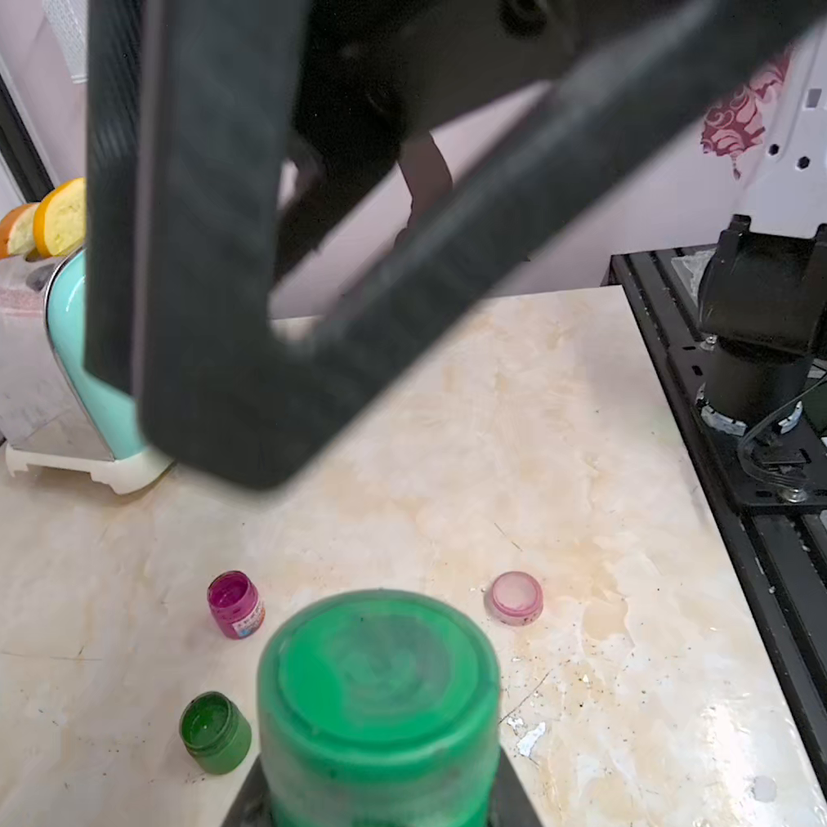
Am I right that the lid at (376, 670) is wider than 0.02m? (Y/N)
Y
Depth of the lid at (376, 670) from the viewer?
7.1cm
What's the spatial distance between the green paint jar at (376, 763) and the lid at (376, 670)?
1.1cm
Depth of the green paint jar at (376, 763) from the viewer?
6.2cm
